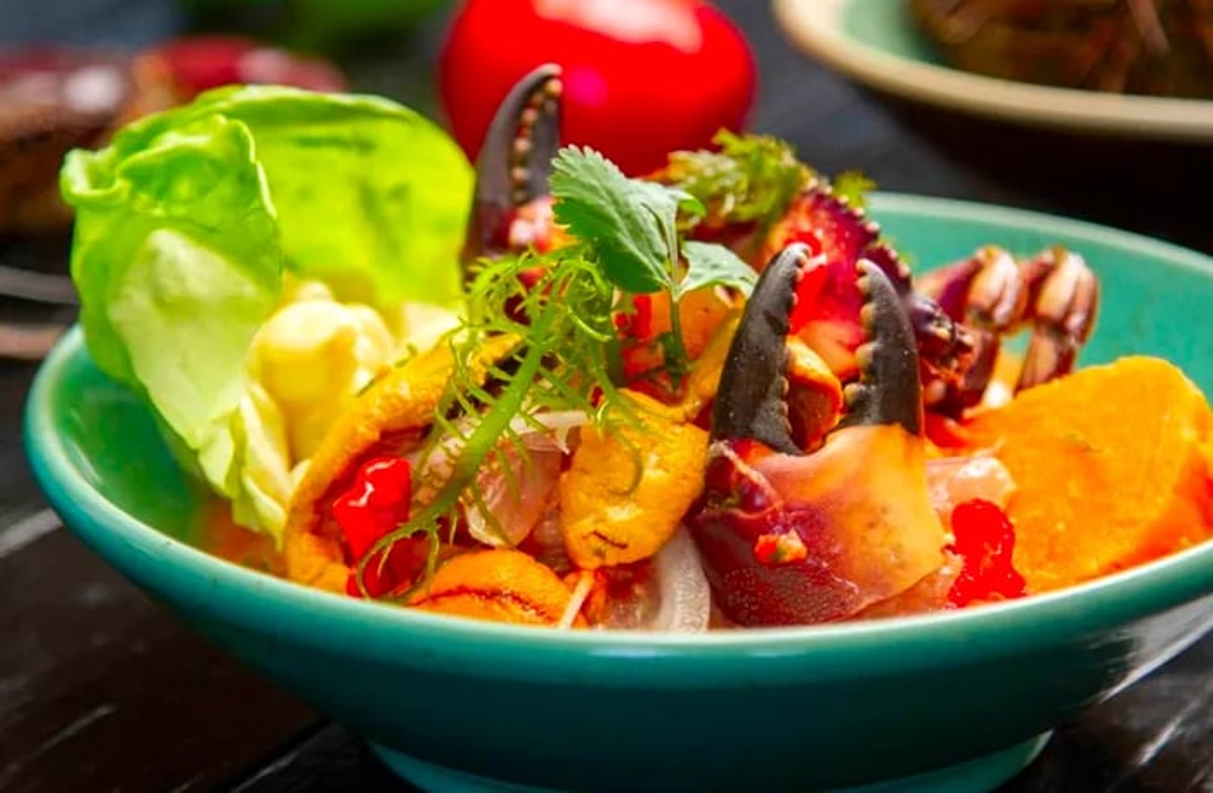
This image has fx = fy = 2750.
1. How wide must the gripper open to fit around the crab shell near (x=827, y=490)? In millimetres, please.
Maybe 34 mm.
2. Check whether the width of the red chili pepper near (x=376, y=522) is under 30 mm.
Yep
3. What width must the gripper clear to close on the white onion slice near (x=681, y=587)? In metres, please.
I'd put it at 0.008 m.
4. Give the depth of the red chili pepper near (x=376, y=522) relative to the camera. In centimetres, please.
It's 46.2 cm away.
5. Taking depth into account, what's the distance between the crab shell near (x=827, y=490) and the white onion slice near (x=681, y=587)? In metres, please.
0.030 m or so.
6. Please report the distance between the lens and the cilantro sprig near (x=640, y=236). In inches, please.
Around 17.6 in.
